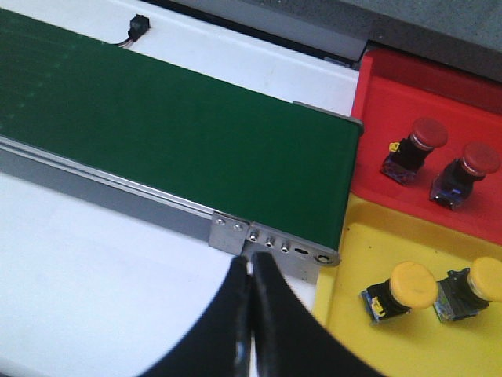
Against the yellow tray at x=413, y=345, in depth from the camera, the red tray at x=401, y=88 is farther.
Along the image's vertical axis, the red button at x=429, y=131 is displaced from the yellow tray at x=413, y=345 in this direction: up.
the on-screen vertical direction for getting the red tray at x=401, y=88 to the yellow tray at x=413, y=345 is down
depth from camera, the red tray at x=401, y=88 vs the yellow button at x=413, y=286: farther
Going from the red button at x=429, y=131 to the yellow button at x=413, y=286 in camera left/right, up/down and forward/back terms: 55 mm left, 132 mm down and 91 mm back.
